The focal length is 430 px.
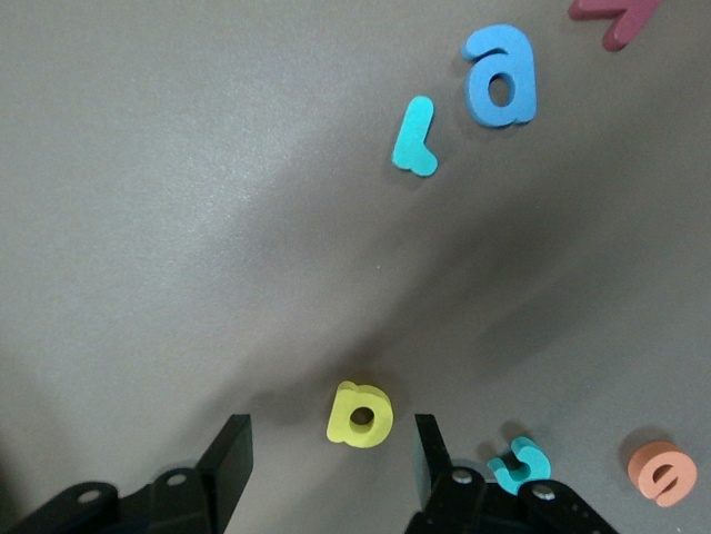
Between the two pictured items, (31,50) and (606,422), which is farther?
(606,422)

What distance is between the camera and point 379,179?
0.529 ft

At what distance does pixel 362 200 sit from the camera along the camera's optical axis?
0.534 ft

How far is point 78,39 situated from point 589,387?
0.236 m

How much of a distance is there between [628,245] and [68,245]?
21.7 cm

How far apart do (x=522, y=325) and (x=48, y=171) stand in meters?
0.190

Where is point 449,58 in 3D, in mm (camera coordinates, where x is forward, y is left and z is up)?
(154, -33, 77)

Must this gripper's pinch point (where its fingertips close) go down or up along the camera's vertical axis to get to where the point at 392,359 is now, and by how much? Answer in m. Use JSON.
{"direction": "up", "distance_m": 0.027}

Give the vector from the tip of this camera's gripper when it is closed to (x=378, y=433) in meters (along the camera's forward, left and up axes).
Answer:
(0.009, -0.018, -0.003)

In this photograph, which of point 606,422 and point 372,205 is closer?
point 372,205

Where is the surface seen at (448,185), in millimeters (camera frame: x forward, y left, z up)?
(163, -34, 33)

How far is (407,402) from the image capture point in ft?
0.586

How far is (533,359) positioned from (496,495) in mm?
78

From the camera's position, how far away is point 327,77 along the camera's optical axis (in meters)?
0.154

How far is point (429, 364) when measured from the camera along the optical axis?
6.93 inches

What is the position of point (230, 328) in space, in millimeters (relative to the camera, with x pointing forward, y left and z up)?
(170, 51, -22)

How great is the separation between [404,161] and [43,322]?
151 mm

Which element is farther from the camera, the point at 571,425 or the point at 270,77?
the point at 571,425

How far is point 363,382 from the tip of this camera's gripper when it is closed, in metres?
0.024

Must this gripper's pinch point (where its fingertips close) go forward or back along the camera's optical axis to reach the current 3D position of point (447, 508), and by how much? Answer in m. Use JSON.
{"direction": "back", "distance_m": 0.067}

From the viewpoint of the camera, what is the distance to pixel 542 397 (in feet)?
0.593

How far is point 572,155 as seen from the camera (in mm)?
163

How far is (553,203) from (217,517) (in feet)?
0.514

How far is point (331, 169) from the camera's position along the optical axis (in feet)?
0.525

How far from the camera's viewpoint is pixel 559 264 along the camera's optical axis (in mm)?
170
